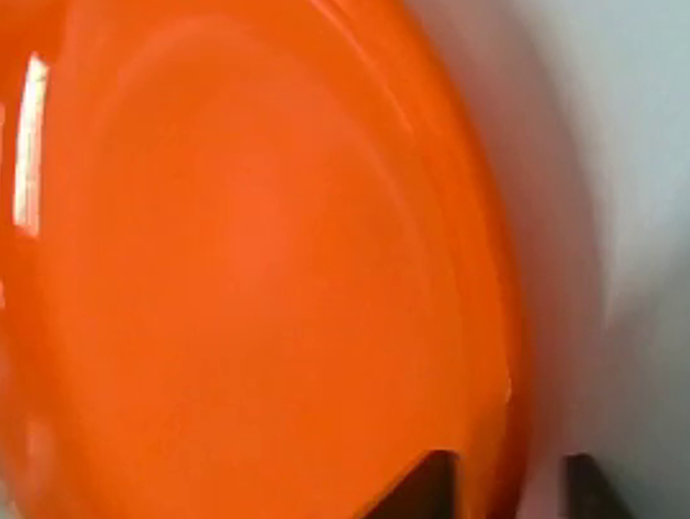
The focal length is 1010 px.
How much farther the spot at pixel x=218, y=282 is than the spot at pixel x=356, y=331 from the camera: 1 inch.
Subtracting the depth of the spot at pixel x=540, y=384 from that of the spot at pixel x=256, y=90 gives 1 inch.
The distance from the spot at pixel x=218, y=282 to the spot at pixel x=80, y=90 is 2 inches.
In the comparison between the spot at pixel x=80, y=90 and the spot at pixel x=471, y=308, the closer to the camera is the spot at pixel x=471, y=308.
